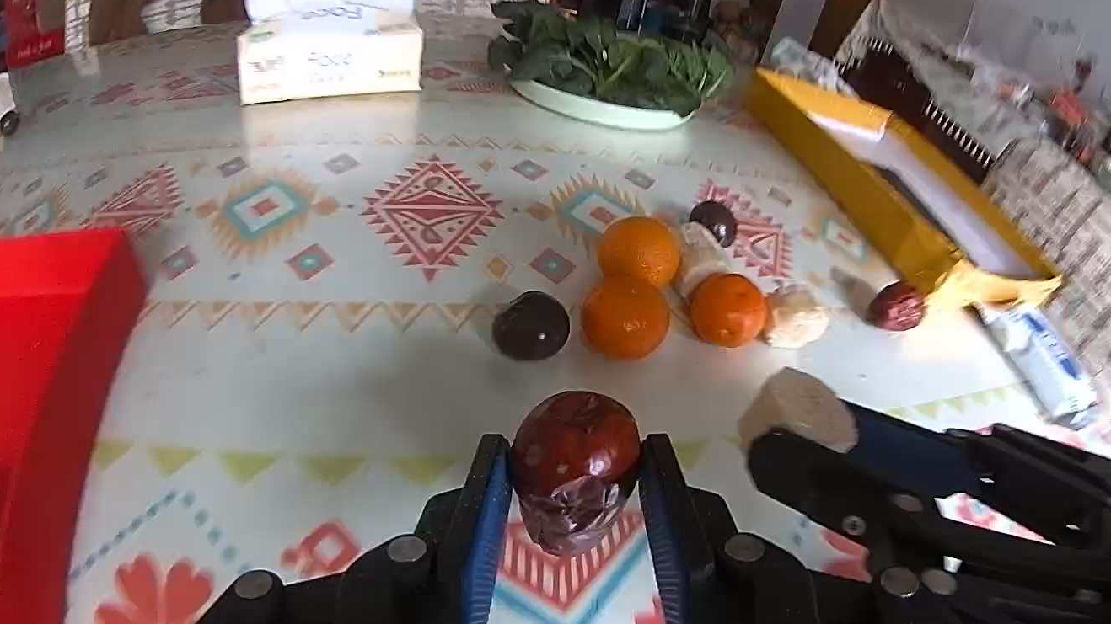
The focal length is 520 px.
Is the statement that the dark brown fruit @ <528, 329> outsizes the tissue box @ <335, 48> in real life untrue?
[A] no [B] yes
B
Is it false that the tissue box @ <335, 48> is smaller than the dark brown fruit @ <528, 329> in real life?
[A] yes [B] no
A
Pushing the tissue box @ <335, 48> leftward: does that bring it nearer the image centre?
[A] yes [B] no
B
